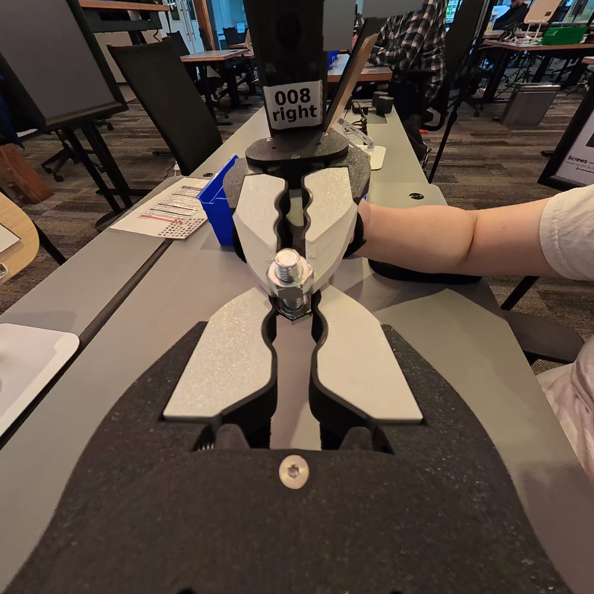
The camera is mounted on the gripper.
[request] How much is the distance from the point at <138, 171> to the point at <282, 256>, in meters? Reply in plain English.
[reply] The real-world distance between the point at <138, 171> and the point at <282, 256> is approximately 3.368 m.
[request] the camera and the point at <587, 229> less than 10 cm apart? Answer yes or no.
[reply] No.
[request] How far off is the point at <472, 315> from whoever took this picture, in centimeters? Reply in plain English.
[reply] Measured from the camera, the point at <472, 315> is 36.1 cm away.
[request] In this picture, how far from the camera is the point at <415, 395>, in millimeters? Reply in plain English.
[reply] Along the camera's viewing axis, the point at <415, 395> is 69 mm out.
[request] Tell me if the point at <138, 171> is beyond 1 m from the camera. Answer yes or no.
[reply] Yes.
